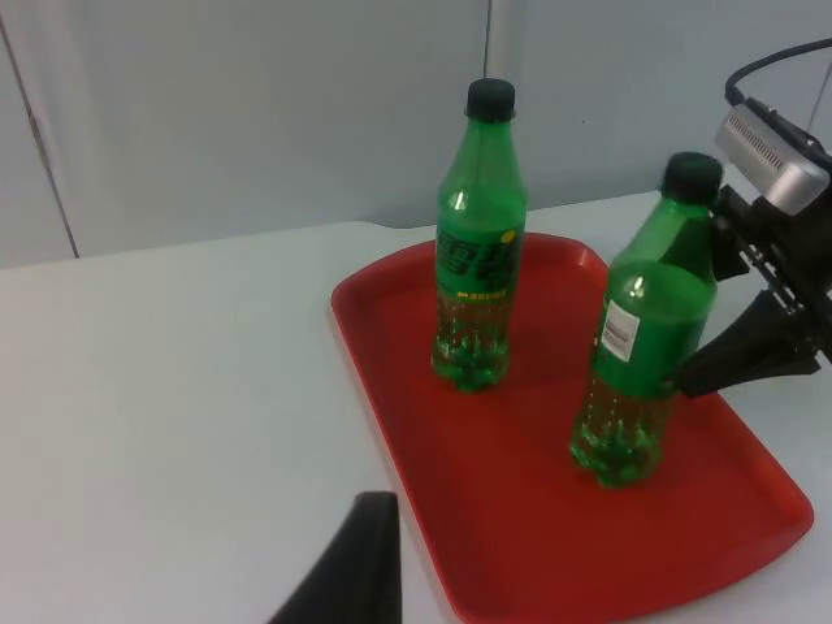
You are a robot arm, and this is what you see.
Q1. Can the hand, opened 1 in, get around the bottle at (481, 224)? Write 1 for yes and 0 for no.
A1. 0

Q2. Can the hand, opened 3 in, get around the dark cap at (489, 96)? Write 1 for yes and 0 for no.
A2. 1

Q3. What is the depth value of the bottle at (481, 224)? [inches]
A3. It's roughly 20.4 in from the lens.

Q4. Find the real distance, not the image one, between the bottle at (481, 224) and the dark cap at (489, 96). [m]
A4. 0.081 m

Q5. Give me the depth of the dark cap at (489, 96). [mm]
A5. Depth: 478 mm.

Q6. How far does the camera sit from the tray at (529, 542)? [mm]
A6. Estimated at 520 mm.

